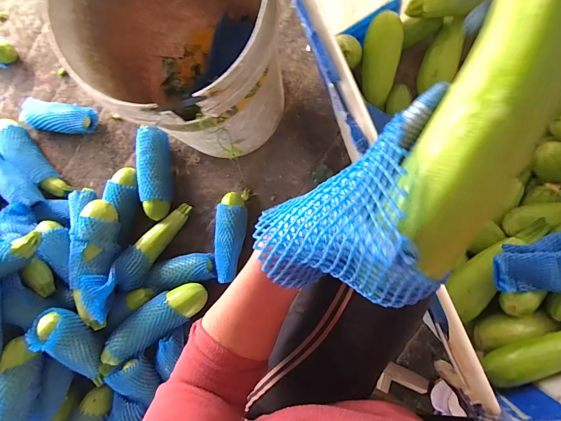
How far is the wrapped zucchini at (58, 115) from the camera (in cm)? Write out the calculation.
Edge pixels: (20, 111), (97, 125)
Real size ≈ 19.5 cm
Size in pixels = √((97 - 20)² + (125 - 111)²) = 78 px
Focal length ≈ 330 px
Distance from the camera = focal length · real size / size in pixels = 330 · 19.5 / 78 = 82.5 cm
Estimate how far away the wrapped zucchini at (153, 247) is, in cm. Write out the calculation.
Edge pixels: (183, 204), (121, 290)
Real size ≈ 23.9 cm
Size in pixels = √((183 - 121)² + (290 - 204)²) = 106 px
Distance from the camera = focal length · real size / size in pixels = 330 · 23.9 / 106 = 74.4 cm
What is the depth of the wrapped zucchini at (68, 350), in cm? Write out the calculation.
Edge pixels: (24, 338), (101, 378)
Real size ≈ 17.5 cm
Size in pixels = √((101 - 24)² + (378 - 338)²) = 87 px
Distance from the camera = focal length · real size / size in pixels = 330 · 17.5 / 87 = 66.4 cm
